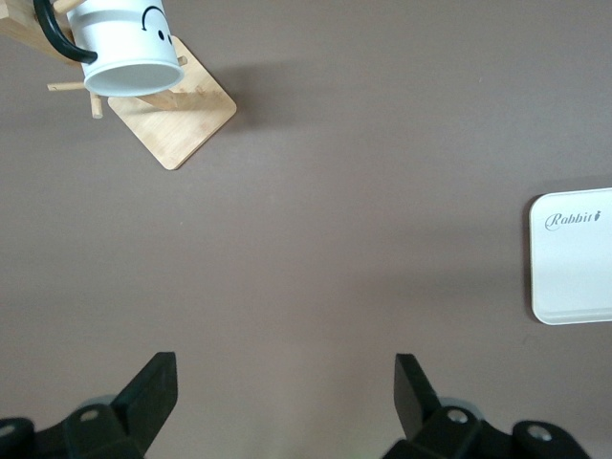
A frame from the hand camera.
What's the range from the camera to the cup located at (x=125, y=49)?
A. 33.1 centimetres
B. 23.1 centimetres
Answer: A.
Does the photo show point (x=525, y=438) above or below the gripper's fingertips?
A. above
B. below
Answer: B.
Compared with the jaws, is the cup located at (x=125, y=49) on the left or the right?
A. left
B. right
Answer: A.
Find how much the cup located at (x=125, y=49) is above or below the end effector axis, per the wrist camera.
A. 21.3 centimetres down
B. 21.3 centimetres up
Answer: B.
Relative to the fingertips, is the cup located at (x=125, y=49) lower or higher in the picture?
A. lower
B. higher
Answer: B.
